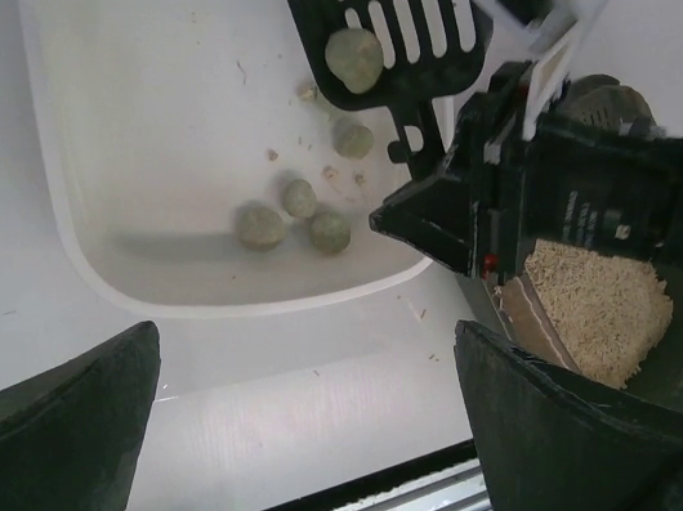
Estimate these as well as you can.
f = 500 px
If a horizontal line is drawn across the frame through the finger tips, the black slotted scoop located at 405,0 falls above it.
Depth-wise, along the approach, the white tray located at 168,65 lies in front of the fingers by 10.3 in.
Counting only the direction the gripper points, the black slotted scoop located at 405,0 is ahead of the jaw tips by 6.9 in.
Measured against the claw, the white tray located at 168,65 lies left.
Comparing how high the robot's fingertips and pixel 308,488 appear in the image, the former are higher.
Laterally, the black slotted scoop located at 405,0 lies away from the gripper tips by 1.9 in to the right.
